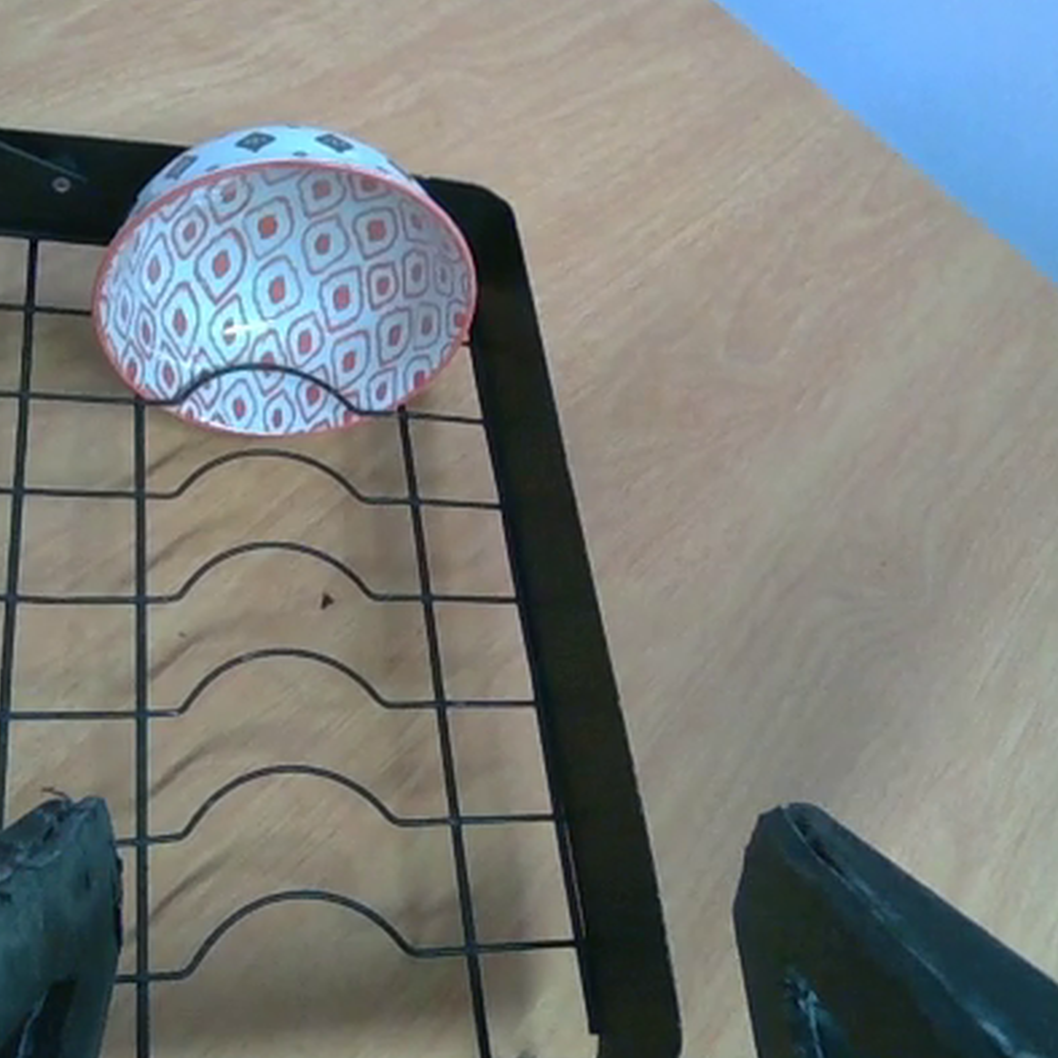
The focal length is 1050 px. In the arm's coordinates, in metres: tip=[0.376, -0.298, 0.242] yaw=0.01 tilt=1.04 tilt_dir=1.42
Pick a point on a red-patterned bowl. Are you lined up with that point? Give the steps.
Red-patterned bowl: pixel (283, 248)
Spot straight below the gripper: (197, 1047)
Error right in the image ≈ -0.007 m (as if seen from straight overhead; perspective puts the point's pixel right of the landing spot)
Error up in the image ≈ 0.244 m
Image right, in the arm's axes = (cos(yaw), sin(yaw)) = (cos(0.01), sin(0.01)) = (1.000, 0.010)
Image up, in the arm's axes = (-sin(yaw), cos(yaw)) = (-0.010, 1.000)
Move = error right × image right + error up × image up = -0.007 × (1.000, 0.010) + 0.244 × (-0.010, 1.000) = (-0.009, 0.244) m
Target = tip + move = (0.376, -0.298) + (-0.009, 0.244) = (0.367, -0.054) m
Distance to move = √((-0.009)² + 0.244²) = 0.244 m
Lined up (within 0.02 m)? 0.244 ≥ 0.02, so no
